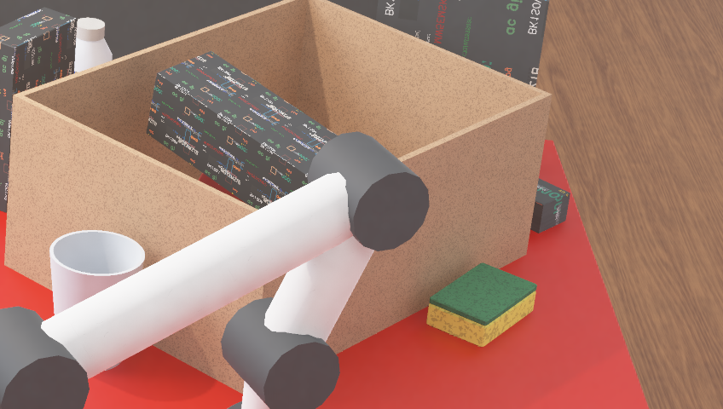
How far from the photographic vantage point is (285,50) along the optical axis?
2.41m

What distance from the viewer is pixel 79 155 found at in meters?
2.09

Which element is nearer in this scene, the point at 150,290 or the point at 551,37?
the point at 150,290

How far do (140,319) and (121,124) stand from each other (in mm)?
512

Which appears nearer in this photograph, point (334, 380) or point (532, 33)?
point (334, 380)

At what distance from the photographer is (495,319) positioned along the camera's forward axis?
216.8 cm

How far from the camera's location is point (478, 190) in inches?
87.26

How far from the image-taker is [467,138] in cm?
216.6

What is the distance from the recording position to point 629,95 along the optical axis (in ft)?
16.07

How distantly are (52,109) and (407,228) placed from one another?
0.44 meters

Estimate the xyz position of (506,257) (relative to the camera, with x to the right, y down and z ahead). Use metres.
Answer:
(0.138, 0.051, 2.306)

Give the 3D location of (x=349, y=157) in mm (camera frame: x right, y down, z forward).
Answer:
(-10, -36, 1871)

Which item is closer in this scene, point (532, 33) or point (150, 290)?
point (150, 290)

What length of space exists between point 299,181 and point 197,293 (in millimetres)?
336

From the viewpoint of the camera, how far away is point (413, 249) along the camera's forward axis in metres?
2.16

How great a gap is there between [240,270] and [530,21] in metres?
0.68

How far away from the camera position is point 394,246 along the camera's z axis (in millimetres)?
1877

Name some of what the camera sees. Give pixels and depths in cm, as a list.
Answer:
- sponge [481,304]: 217.6 cm
